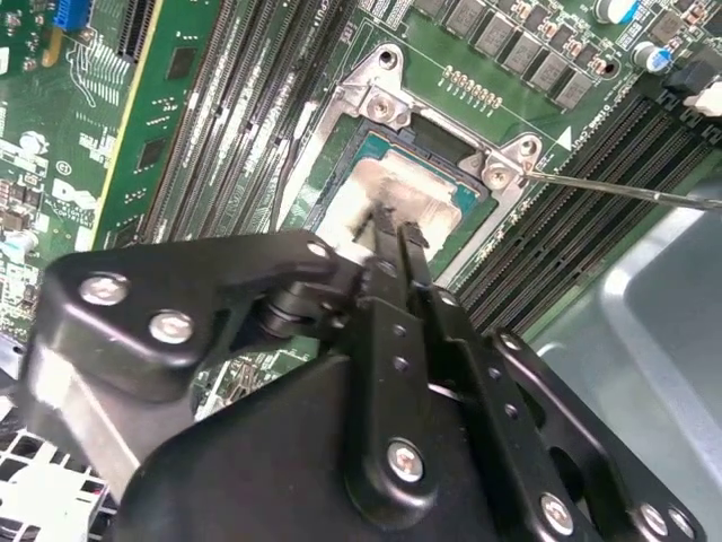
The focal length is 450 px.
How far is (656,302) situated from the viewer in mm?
161

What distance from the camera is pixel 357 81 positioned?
5.48 inches

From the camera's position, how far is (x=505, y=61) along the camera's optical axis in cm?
13.4

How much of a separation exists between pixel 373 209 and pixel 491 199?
0.141 feet

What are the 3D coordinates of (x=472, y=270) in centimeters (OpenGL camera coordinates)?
(4.5, -0.1, -18.0)

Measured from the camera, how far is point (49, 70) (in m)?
0.140

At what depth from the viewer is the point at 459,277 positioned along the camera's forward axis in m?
0.181

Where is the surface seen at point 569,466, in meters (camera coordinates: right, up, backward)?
(0.045, -0.043, -0.095)

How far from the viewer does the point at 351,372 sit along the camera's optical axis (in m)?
0.083

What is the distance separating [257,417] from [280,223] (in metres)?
0.111

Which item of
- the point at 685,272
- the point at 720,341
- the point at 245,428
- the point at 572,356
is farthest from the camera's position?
the point at 572,356

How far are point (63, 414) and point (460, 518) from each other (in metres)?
0.059

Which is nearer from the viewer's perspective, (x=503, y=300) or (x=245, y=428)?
(x=245, y=428)

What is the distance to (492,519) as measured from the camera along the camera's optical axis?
6.8cm

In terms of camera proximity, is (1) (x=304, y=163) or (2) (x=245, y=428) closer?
(2) (x=245, y=428)

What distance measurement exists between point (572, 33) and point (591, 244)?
3.06 inches

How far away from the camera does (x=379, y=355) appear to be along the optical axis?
3.17 inches

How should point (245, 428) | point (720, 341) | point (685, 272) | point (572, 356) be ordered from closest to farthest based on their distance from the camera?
point (245, 428) → point (720, 341) → point (685, 272) → point (572, 356)

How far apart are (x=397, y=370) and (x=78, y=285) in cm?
5.3

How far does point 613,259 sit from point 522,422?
0.122 m

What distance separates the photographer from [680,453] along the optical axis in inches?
5.12

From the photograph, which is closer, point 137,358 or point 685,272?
point 137,358

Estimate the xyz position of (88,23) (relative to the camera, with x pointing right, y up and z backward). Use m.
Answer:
(-0.081, 0.074, -0.132)
